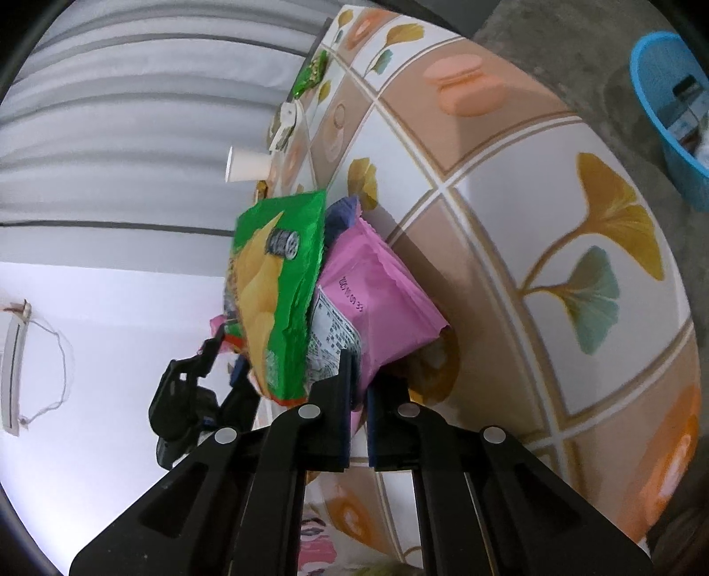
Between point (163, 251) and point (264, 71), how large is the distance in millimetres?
1012

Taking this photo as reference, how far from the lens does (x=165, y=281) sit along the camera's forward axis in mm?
1141

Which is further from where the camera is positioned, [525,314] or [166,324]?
[166,324]

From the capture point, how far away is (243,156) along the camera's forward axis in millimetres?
432

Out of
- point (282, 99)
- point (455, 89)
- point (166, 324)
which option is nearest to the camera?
point (455, 89)

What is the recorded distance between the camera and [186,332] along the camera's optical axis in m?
1.51

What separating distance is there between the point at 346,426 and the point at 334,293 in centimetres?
5.9

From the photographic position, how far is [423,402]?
11.1 centimetres

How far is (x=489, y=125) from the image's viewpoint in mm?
91

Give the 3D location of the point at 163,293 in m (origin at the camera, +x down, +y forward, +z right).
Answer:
(0.025, 1.205, -1.082)

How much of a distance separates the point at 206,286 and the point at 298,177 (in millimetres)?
1228

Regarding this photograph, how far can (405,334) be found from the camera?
0.320 ft

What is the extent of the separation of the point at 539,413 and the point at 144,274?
1.52m

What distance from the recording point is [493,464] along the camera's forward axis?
5.5 centimetres

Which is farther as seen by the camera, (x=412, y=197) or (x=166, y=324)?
(x=166, y=324)

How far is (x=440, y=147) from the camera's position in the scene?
0.365 feet

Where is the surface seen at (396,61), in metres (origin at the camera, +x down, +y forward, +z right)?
(-0.164, 0.143, 0.026)
